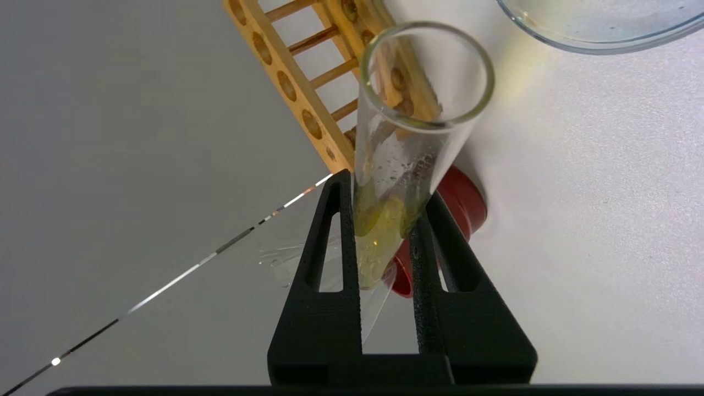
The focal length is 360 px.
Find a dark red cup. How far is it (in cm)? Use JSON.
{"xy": [468, 204], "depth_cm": 27.3}
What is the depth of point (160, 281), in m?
0.383
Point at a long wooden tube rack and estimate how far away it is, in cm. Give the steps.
Position in the image: (286, 82)
Endpoints: (279, 91), (392, 18)
Span in pixels = sqrt((392 - 279)^2 + (91 - 18)^2) = 135 px
Physical span: about 9.4 cm
Depth = focal length * physical span / span in pixels = 360 * 9.4 / 135 = 25.1 cm
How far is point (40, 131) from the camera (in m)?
0.352
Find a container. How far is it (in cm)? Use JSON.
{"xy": [594, 46], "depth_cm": 11.9}
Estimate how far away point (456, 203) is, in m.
0.270
